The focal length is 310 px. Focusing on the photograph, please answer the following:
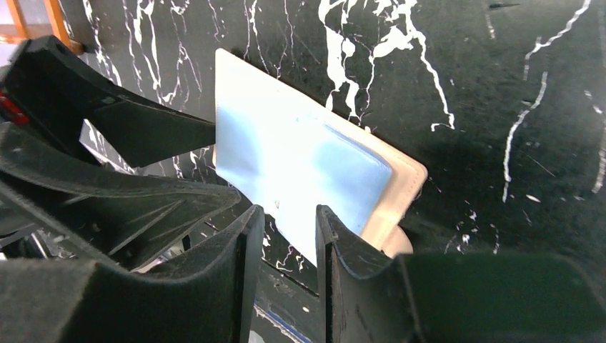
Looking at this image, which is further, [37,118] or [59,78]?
[59,78]

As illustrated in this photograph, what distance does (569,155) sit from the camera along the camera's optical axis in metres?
0.115

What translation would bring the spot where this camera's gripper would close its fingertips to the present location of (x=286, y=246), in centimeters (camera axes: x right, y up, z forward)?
(-0.6, -4.1, 10.4)

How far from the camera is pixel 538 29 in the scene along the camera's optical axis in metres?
0.108

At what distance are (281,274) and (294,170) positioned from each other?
0.120 meters

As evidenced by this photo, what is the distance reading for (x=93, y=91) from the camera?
190 millimetres

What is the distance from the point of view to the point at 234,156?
0.779 ft

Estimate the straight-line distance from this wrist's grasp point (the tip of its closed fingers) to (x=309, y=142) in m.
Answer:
0.052

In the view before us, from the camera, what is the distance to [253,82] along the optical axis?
201mm

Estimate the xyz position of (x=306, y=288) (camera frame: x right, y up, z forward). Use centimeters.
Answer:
(0.3, -9.5, 26.0)

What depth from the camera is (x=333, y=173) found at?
176 mm

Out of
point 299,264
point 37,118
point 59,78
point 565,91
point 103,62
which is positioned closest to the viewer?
point 565,91

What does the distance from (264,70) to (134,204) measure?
111 millimetres

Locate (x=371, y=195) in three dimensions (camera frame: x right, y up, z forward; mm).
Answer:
(36, -11, 166)

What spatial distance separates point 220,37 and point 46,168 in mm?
135

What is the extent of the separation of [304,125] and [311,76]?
0.028 meters

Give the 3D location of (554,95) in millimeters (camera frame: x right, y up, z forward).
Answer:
(91, 29, 111)

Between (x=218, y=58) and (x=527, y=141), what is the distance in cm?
19.0

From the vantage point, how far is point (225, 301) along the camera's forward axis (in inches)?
3.21

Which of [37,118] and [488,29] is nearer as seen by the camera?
[488,29]

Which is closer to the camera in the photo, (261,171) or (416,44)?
(416,44)

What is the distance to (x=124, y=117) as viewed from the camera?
207mm

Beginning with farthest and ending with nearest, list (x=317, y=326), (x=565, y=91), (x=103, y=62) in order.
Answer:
(x=103, y=62)
(x=317, y=326)
(x=565, y=91)

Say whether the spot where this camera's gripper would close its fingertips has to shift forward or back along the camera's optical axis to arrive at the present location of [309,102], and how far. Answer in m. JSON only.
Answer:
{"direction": "forward", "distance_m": 0.033}

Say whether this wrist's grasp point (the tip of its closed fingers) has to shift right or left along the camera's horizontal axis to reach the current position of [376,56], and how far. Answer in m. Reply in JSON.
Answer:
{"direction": "right", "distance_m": 0.043}

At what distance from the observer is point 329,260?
0.093 meters

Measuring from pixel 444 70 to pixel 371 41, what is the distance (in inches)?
1.47
